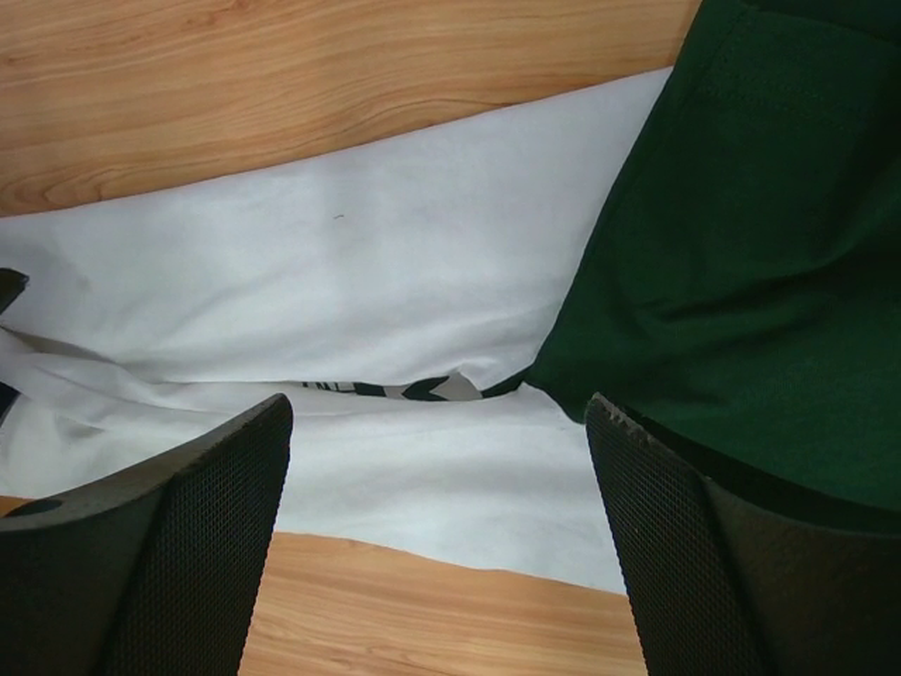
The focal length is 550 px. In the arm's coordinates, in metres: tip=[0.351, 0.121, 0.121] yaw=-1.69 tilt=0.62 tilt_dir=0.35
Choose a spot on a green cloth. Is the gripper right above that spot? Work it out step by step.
Green cloth: at (729, 310)
Spot straight below the gripper: (510, 314)
Error right in the picture ≈ 0.083 m
Error up in the picture ≈ 0.011 m
Picture right, in the arm's axes = (cos(yaw), sin(yaw)) = (cos(-1.69), sin(-1.69)) = (-0.119, -0.993)
Picture up, in the arm's axes = (-sin(yaw), cos(yaw)) = (0.993, -0.119)
Move = error right × picture right + error up × picture up = 0.083 × (-0.119, -0.993) + 0.011 × (0.993, -0.119) = (0.001, -0.084) m
New position = tip + move = (0.351, 0.121) + (0.001, -0.084) = (0.352, 0.037) m
Length of the move = √(0.001² + (-0.084)²) = 0.084 m
Lined up (within 0.02 m)? 0.084 ≥ 0.02, so no
